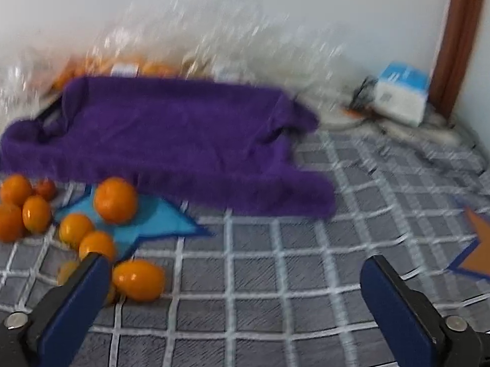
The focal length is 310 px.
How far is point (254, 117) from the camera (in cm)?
42.0
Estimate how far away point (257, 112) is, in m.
0.425
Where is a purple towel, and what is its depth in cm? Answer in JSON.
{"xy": [208, 143], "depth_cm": 36.8}
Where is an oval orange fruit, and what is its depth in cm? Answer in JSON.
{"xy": [74, 225], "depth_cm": 23.8}
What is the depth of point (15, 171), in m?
0.310
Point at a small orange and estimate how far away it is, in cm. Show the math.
Location: (116, 198)
Edges: (113, 223), (118, 177)
Size in pixels = sqrt((118 - 113)^2 + (223 - 177)^2) = 46 px
Real size ≈ 4.1 cm
Distance = focal length * real size / size in pixels = 310 * 4.1 / 46 = 27.6 cm
